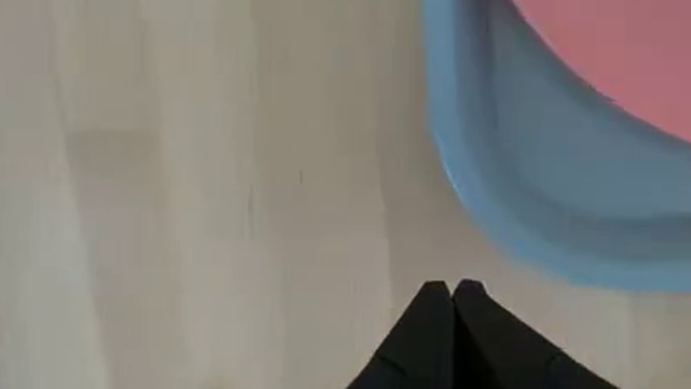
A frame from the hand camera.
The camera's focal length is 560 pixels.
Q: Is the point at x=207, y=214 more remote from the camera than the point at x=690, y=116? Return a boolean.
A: true
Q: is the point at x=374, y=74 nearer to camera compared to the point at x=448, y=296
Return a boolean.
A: false
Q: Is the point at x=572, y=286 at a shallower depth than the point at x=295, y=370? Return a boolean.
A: true
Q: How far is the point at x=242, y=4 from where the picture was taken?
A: 0.241 meters
